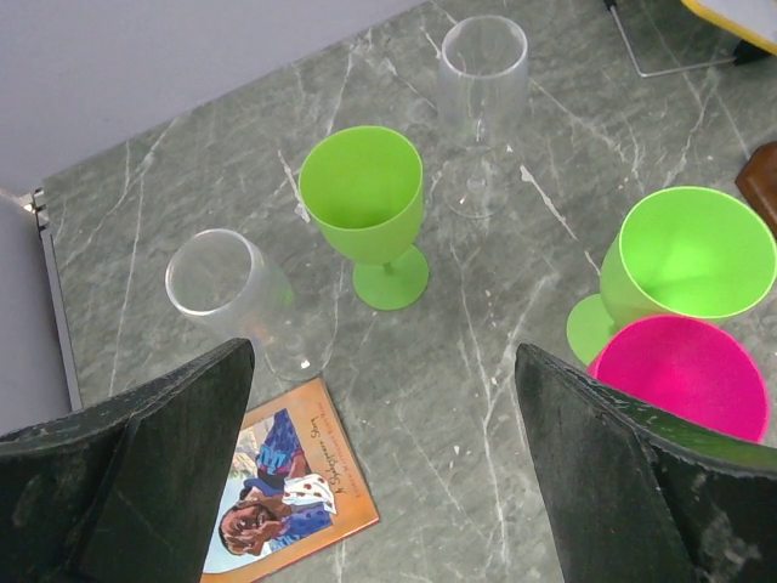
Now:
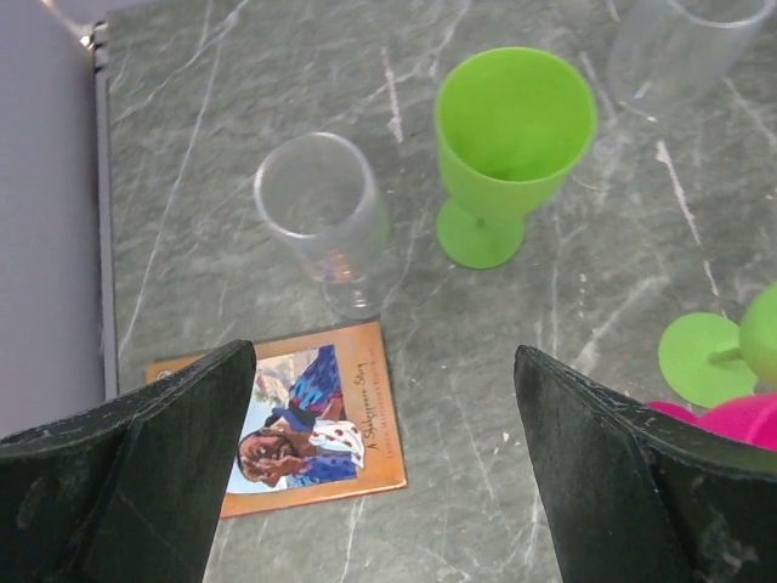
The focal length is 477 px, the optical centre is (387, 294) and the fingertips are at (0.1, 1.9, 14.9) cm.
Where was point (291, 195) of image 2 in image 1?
[199, 284]
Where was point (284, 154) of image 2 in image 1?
[185, 253]
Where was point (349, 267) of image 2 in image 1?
[268, 332]
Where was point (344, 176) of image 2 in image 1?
[239, 259]
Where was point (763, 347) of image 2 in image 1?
[611, 303]
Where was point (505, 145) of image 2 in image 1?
[378, 201]
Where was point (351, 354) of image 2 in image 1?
[303, 412]
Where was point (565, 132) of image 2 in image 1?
[409, 180]
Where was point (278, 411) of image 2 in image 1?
[249, 482]
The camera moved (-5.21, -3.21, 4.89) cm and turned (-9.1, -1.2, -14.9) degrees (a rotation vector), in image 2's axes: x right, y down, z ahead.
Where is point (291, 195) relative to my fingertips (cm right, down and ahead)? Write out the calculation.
Match in image 1: (199, 284)
Lens distortion: small
Without the rotation = (199, 284) rotated by (9.1, 1.2, 14.9) degrees = (225, 161)
Parallax in x = 225 - 291 = -66 px
Pixels from centre = 225 - 387 = -162 px
Depth = (focal length * move right - pixels from centre * move ahead) / parallax = (477 * (-5.21) - (-162) * 4.89) / (-66) = (-2485.17 - (-792.18)) / (-66) = -1692.99 / (-66) = 25.7 cm
Right of the camera = (x - centre x) * depth / focal length = (291 - 387) * 25.7 / 477 = -5.2 cm
Down from the camera = (y - centre y) * depth / focal length = (195 - 294) * 25.7 / 477 = -5.3 cm
Offset = (right, down, depth) - fingertips = (-5.2, -5.3, 25.7) - (0.1, 1.9, 14.9) = (-5.3, -7.2, 10.8) cm
Would closing now pinch that exact spot? no
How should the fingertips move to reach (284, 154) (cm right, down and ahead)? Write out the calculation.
Match in image 1: (185, 253)
Lens distortion: small
Without the rotation = (185, 253) rotated by (9.1, 1.2, 14.9) degrees = (217, 125)
Parallax in x = 217 - 284 = -67 px
Pixels from centre = 217 - 387 = -170 px
Depth = (focal length * move right - pixels from centre * move ahead) / parallax = (477 * (-5.21) - (-170) * 4.89) / (-67) = (-2485.17 - (-831.3)) / (-67) = -1653.87 / (-67) = 24.7 cm
Right of the camera = (x - centre x) * depth / focal length = (284 - 387) * 24.7 / 477 = -5.3 cm
Down from the camera = (y - centre y) * depth / focal length = (154 - 294) * 24.7 / 477 = -7.2 cm
Offset = (right, down, depth) - fingertips = (-5.3, -7.2, 24.7) - (0.1, 1.9, 14.9) = (-5.4, -9.1, 9.8) cm
Would closing now pinch that exact spot? no
